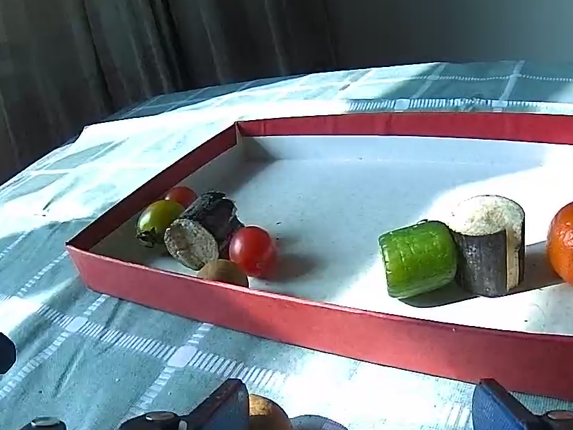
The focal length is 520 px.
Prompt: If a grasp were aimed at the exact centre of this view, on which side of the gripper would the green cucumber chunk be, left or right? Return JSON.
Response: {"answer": "right"}

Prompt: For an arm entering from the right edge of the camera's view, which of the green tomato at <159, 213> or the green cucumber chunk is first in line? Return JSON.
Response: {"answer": "the green cucumber chunk"}

